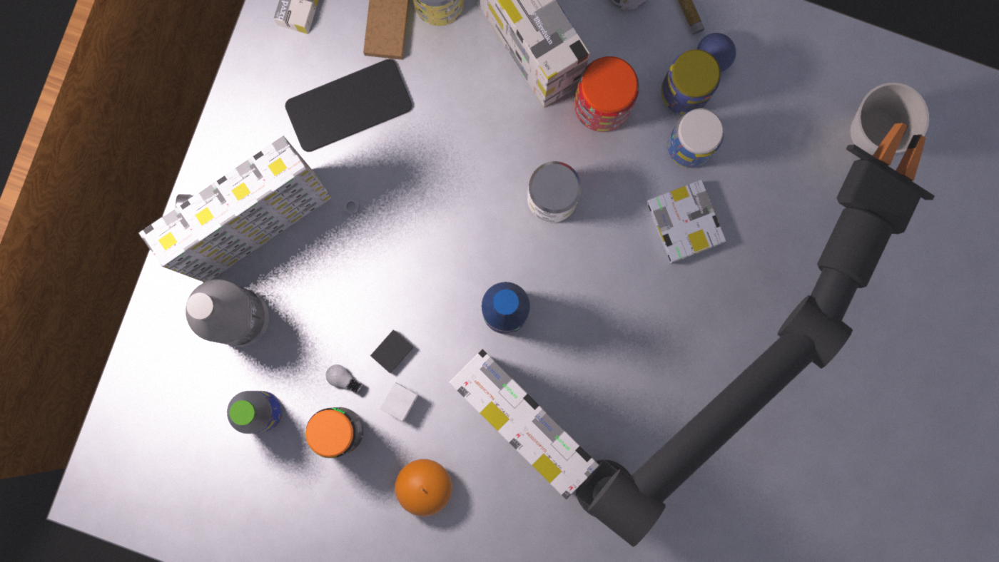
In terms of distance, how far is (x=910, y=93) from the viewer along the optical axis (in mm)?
2140

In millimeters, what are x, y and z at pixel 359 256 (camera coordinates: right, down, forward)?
(-184, -32, 2230)

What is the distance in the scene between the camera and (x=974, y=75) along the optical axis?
2.245m

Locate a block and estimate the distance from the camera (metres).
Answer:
[399,401], 2.177 metres

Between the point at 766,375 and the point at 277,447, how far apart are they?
2.263 ft

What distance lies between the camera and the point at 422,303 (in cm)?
222.5

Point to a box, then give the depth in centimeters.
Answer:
(524,423), 193.3 centimeters

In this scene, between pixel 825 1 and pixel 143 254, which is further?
pixel 825 1

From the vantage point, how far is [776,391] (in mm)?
1875

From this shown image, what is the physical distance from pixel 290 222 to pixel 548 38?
1.412 ft

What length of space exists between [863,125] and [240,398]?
0.887 metres

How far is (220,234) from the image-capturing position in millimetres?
1983

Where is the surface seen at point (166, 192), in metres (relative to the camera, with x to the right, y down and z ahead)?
(-0.558, -0.149, 2.833)

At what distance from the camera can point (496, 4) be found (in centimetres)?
208.0

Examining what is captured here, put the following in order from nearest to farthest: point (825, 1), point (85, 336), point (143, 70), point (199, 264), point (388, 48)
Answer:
point (199, 264) → point (388, 48) → point (143, 70) → point (85, 336) → point (825, 1)

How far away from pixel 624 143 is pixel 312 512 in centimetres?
63.5

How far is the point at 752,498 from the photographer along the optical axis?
7.246 ft

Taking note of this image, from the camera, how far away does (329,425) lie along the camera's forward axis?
207.3 centimetres

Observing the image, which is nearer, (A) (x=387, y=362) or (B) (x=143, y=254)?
(A) (x=387, y=362)
